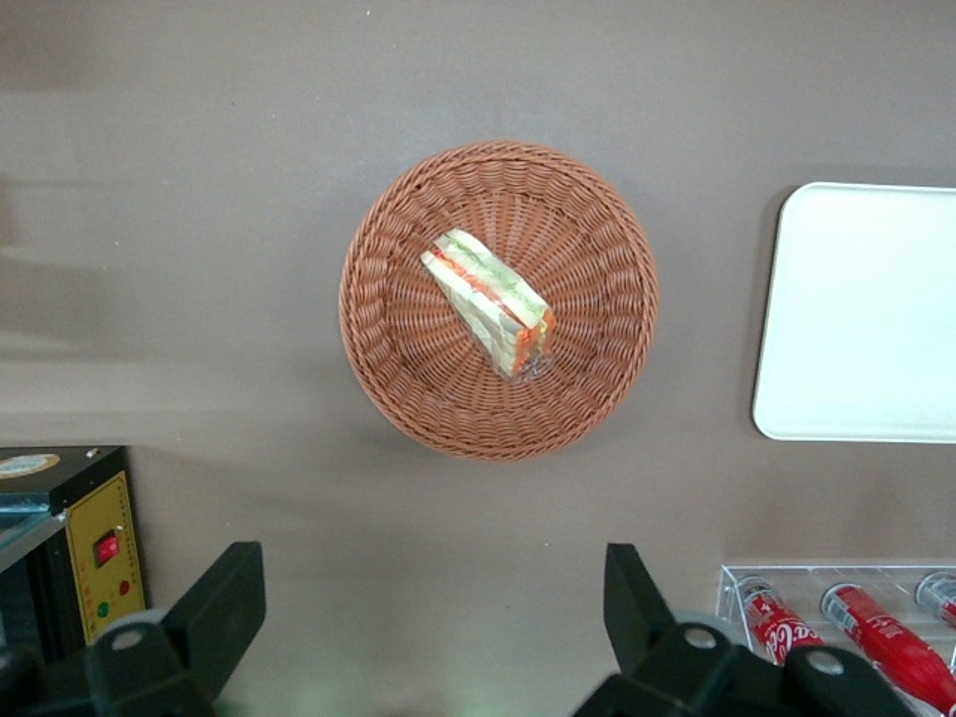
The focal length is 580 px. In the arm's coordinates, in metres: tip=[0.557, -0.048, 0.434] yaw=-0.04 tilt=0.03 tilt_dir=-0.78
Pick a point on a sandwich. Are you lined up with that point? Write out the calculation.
Sandwich: at (490, 302)
Going straight down, the gripper lands at: (456, 339)
Gap right in the image: about 0.029 m
Gap up in the image: about 0.043 m
Image right, in the arm's axes = (cos(yaw), sin(yaw)) = (cos(-0.04), sin(-0.04)) = (0.999, -0.040)
Image up, in the arm's axes = (-sin(yaw), cos(yaw)) = (0.040, 0.999)
Move = gap right * image right + gap up * image up = 0.029 * (0.999, -0.040) + 0.043 * (0.040, 0.999) = (0.031, 0.042) m
Goal = tip + move = (0.557, -0.048) + (0.031, 0.042) = (0.588, -0.006) m
Length of the move = sqrt(0.031^2 + 0.042^2) = 0.052 m
Lined up (within 0.02 m)? 0.052 >= 0.02, so no
